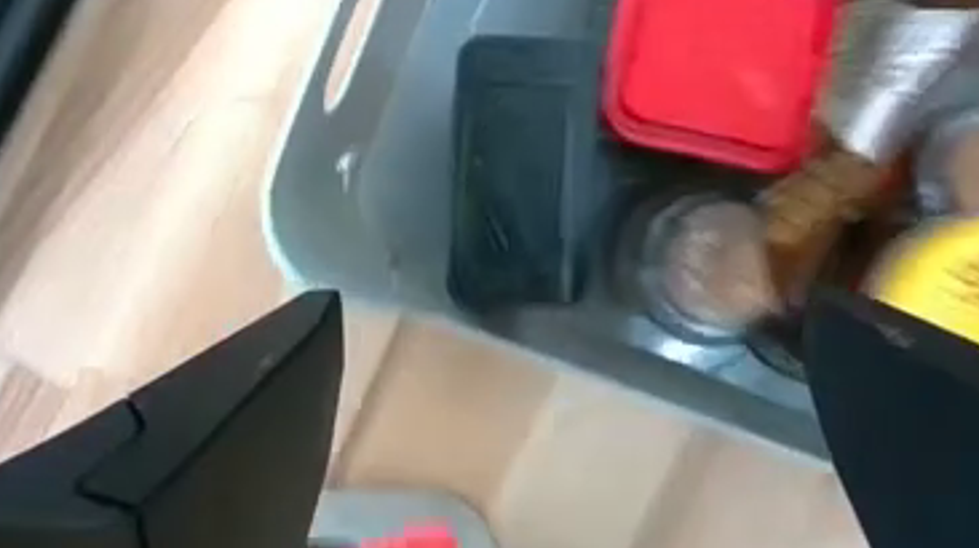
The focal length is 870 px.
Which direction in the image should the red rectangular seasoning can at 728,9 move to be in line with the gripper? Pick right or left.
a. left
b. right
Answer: a
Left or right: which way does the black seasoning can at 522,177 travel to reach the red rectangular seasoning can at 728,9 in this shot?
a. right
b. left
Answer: a
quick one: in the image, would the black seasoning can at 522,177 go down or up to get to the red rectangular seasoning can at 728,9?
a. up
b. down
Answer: a
